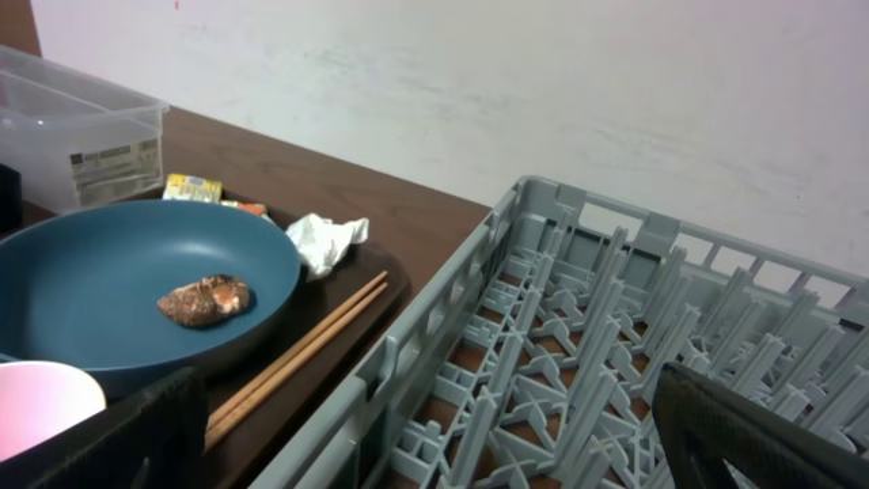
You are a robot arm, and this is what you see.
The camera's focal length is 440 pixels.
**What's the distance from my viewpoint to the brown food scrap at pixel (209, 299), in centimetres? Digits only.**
32.4

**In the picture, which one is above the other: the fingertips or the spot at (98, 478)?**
the fingertips

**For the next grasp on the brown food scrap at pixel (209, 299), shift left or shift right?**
left

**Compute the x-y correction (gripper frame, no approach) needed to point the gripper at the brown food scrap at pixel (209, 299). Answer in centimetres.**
left by 16.4 / down by 10.2

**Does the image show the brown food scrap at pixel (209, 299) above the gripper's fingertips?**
yes

